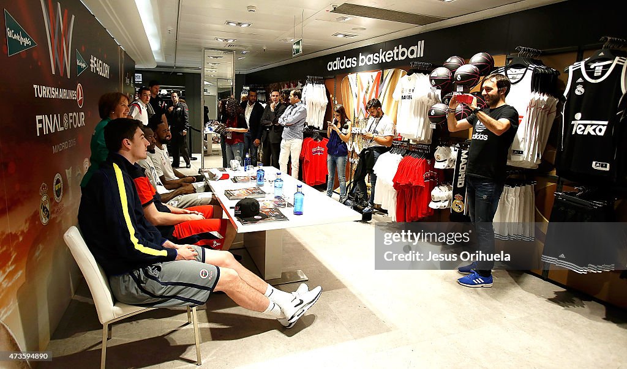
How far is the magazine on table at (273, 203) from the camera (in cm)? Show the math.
Opposite edges: (259, 203), (292, 203)
Actual span: about 26.3 cm
Span in pixels = 292 - 259 = 33 px
Focal length: about 390 px
Depth = focal length * actual span / span in pixels = 390 * 26.3 / 33 = 310.8 cm
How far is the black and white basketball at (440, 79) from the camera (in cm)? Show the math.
Opposite edges: (429, 77), (452, 77)
Actual span: about 23.5 cm
Span in pixels = 452 - 429 = 23 px
Depth = focal length * actual span / span in pixels = 390 * 23.5 / 23 = 398.5 cm
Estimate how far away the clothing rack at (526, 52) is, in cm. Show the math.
Opposite edges: (515, 50), (541, 53)
Actual span: about 24.3 cm
Span in pixels = sqrt((541 - 515)^2 + (53 - 50)^2) = 26 px
Depth = focal length * actual span / span in pixels = 390 * 24.3 / 26 = 364.5 cm
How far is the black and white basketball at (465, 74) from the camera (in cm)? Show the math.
Opposite edges: (453, 76), (479, 76)
Actual span: about 23.9 cm
Span in pixels = 479 - 453 = 26 px
Depth = focal length * actual span / span in pixels = 390 * 23.9 / 26 = 358.5 cm
